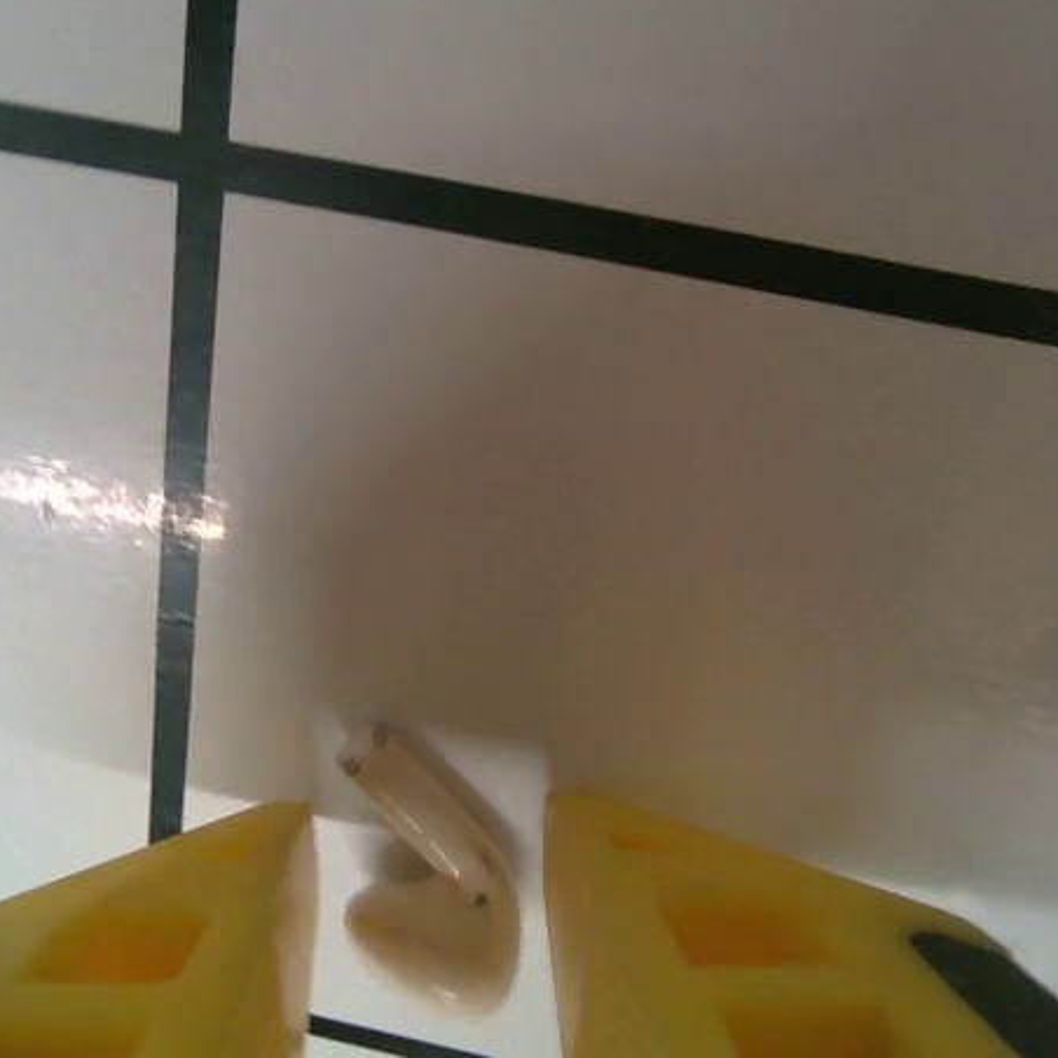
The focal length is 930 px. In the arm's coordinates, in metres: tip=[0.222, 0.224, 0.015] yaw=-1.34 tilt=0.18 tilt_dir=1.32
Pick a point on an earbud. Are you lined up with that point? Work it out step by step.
Earbud: at (441, 935)
Going straight down, the gripper lands at: (430, 832)
Error right in the image ≈ 0.002 m
Error up in the image ≈ -0.010 m
Image right, in the arm's axes = (cos(yaw), sin(yaw)) = (cos(-1.34), sin(-1.34)) = (0.229, -0.973)
Image up, in the arm's axes = (-sin(yaw), cos(yaw)) = (0.973, 0.229)
Move = error right × image right + error up × image up = 0.002 × (0.229, -0.973) + (-0.010) × (0.973, 0.229) = (-0.009, -0.004) m
New position = tip + move = (0.222, 0.224) + (-0.009, -0.004) = (0.213, 0.220) m
Distance to move = √((-0.009)² + (-0.004)²) = 0.010 m
Lined up (within 0.02 m)? 0.010 < 0.02, so yes
